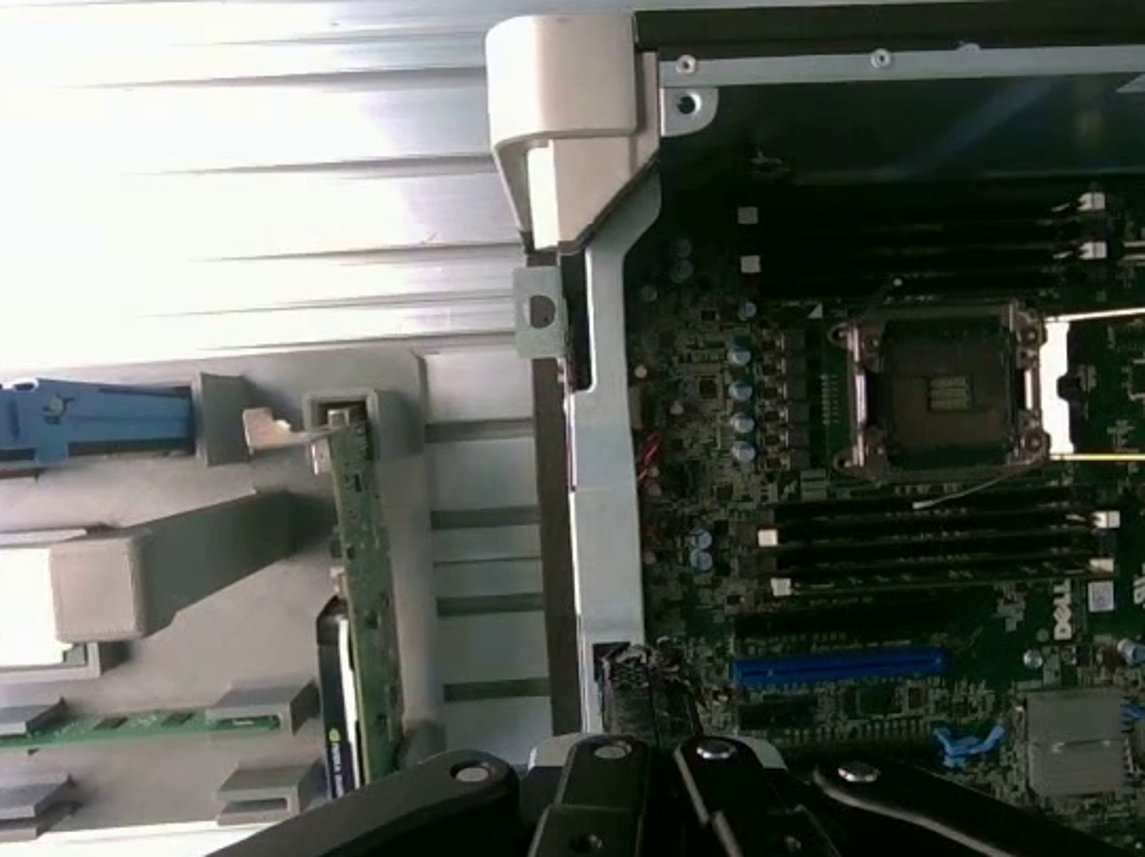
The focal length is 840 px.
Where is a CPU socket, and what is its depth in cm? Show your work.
Location: (941, 374)
Opposite edges: (852, 395), (1038, 389)
Span in pixels = √((1038 - 852)² + (395 - 389)²) = 186 px
Actual span ≈ 8.2 cm
Depth = focal length · actual span / span in pixels = 840 · 8.2 / 186 = 37.0 cm
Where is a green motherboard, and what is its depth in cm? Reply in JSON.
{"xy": [945, 442], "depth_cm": 36.2}
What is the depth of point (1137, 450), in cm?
36.7
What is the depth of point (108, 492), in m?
0.362
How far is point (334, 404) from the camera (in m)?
0.331
